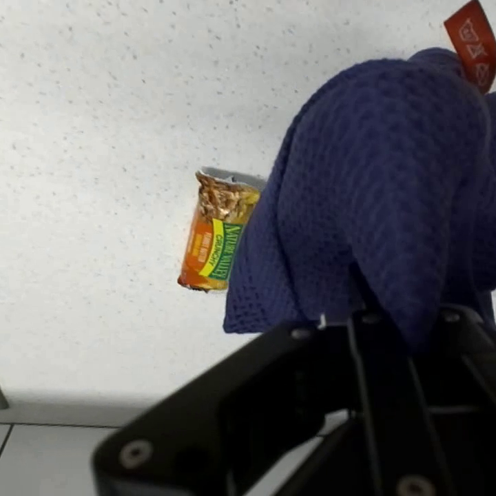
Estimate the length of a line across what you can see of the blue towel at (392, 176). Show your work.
Real size ≈ 6.3 cm
Edges: (381, 305), (403, 60)
Apparent size = √((403 − 381)² + (305 − 60)²) = 246 px
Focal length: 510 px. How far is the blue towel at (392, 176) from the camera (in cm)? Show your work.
Depth = focal length × real size ÷ apparent size = 510 × 6.3 ÷ 246 = 13.1 cm
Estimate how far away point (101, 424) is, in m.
0.633
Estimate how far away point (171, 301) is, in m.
0.476
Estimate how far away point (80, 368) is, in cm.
55.2
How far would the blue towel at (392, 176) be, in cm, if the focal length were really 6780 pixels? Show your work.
Depth = focal length × real size ÷ apparent size = 6780 × 6.3 ÷ 246 = 173.6 cm
